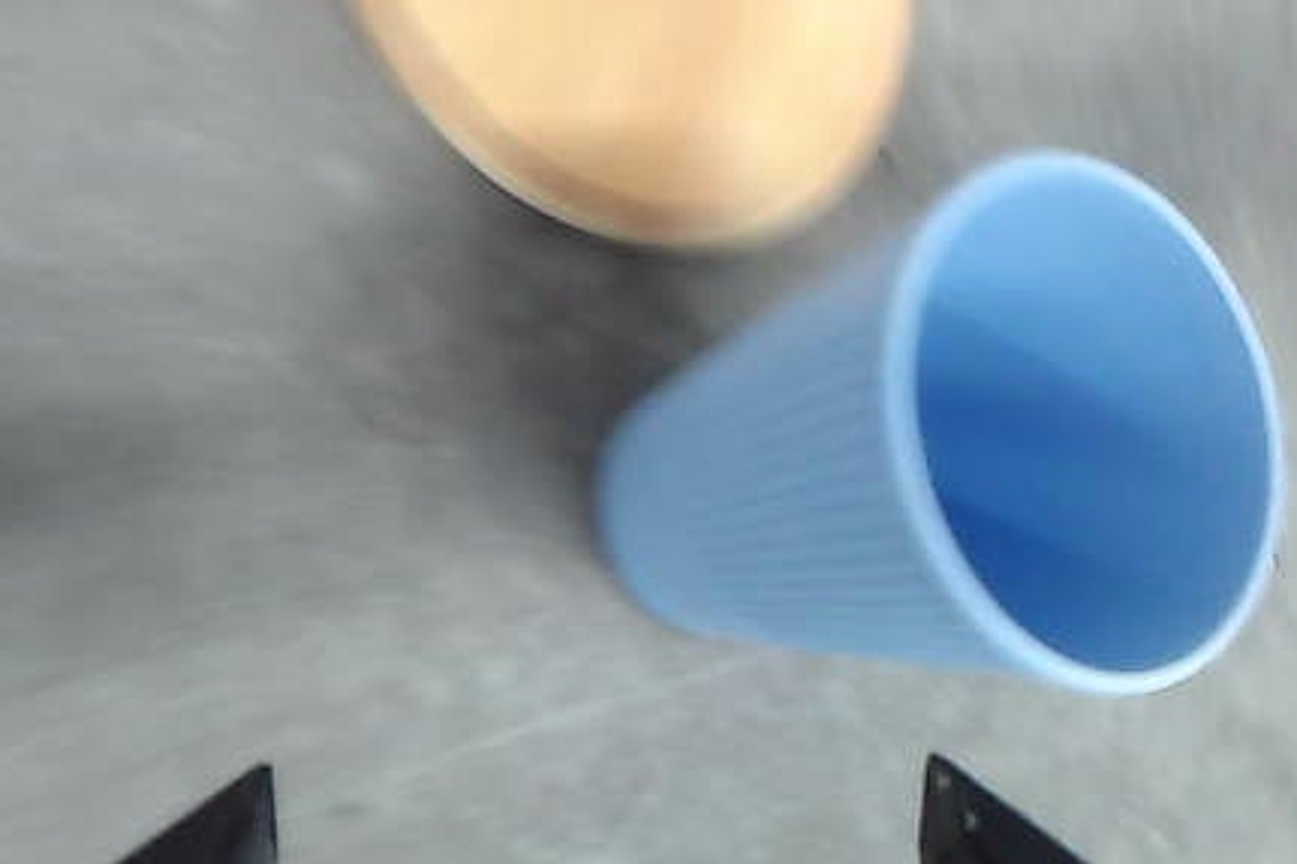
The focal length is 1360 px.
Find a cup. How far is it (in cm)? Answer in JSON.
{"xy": [991, 450], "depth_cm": 27.6}
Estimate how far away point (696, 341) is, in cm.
31.0
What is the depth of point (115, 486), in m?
0.244
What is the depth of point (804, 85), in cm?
32.5
